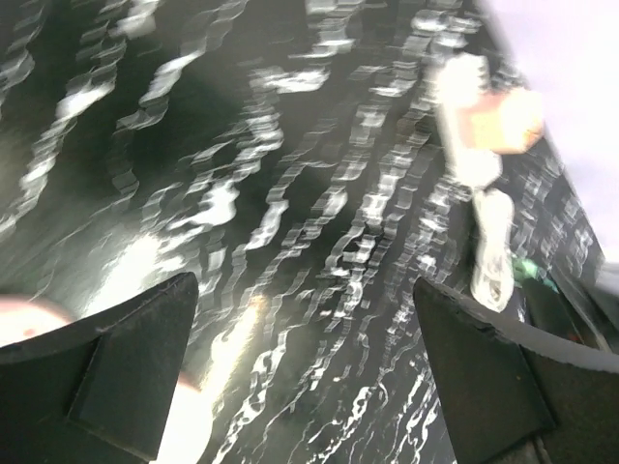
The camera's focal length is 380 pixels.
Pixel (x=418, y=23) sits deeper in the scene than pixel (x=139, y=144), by 137 mm.
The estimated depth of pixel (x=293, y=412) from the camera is 417 mm.
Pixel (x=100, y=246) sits 279 mm from the camera.
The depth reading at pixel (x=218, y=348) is 350 mm.
